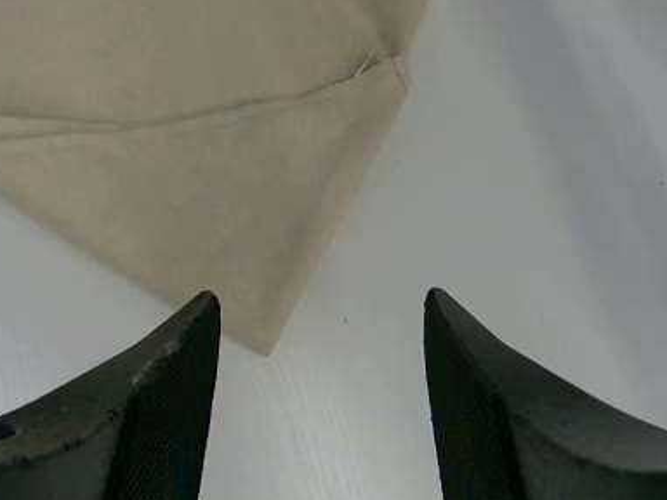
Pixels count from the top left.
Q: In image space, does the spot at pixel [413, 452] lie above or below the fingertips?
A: In the 2D image, the spot at pixel [413, 452] is below the fingertips.
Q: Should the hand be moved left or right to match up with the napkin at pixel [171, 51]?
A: The lateral correction needed for the napkin is to the left.
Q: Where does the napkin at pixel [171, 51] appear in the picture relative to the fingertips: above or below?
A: In the picture, the napkin at pixel [171, 51] is above the fingertips.
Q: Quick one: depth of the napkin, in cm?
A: Looking through the camera, the napkin is about 45.3 cm away.
